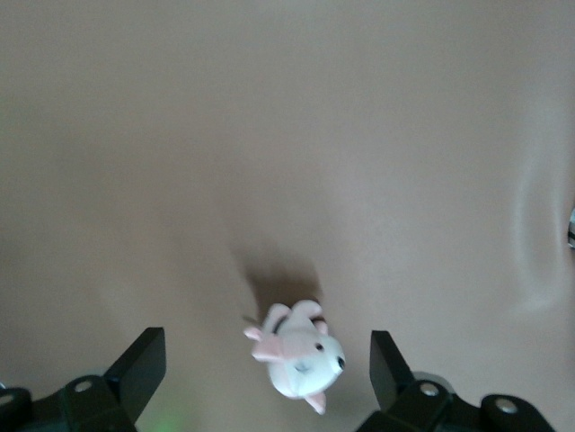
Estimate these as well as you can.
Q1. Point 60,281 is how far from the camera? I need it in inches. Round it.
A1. It's about 24 inches away.

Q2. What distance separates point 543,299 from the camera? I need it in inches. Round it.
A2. About 23 inches from the camera.

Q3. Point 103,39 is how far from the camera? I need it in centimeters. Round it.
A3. 45 centimeters from the camera.

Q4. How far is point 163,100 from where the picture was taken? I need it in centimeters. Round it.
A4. Maybe 48 centimeters.

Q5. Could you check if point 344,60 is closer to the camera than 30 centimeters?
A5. no

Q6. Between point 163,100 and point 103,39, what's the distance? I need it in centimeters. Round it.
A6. That's roughly 10 centimeters.

